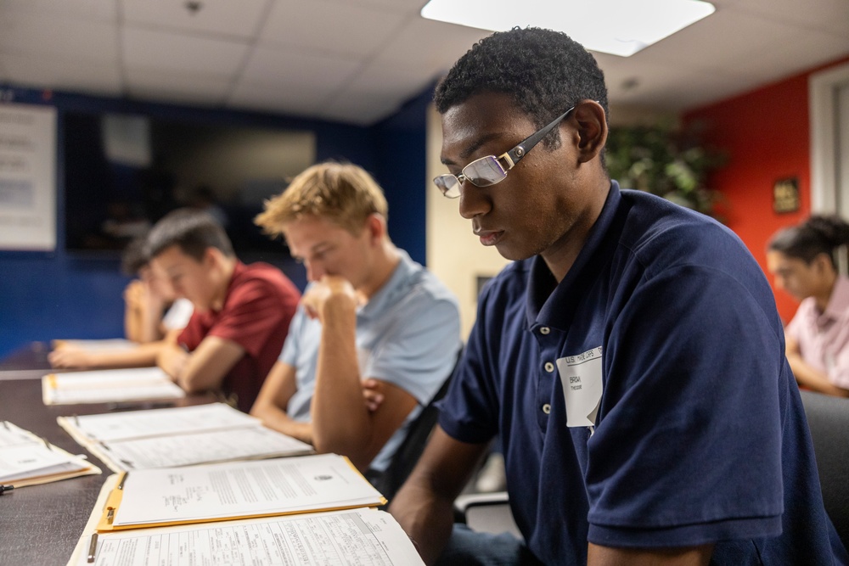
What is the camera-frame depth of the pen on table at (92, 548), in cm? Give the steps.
Edge pixels: (94, 533), (90, 563)
True size across the line of sight ~ 3.3 cm
Apparent size = sqrt((94 - 90)**2 + (563 - 533)**2) = 30 px
Focal length ~ 580 px
Depth = focal length * true size / apparent size = 580 * 3.3 / 30 = 63.8 cm
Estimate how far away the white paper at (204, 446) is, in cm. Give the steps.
Edge pixels: (108, 457), (296, 439)
True size across the line of sight ~ 34.5 cm
Apparent size = sqrt((296 - 108)**2 + (457 - 439)**2) = 189 px
Depth = focal length * true size / apparent size = 580 * 34.5 / 189 = 105.9 cm
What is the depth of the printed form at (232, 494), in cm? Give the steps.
Edge pixels: (112, 521), (384, 498)
True size across the line of sight ~ 38.4 cm
Apparent size = sqrt((384 - 112)**2 + (521 - 498)**2) = 273 px
Depth = focal length * true size / apparent size = 580 * 38.4 / 273 = 81.6 cm
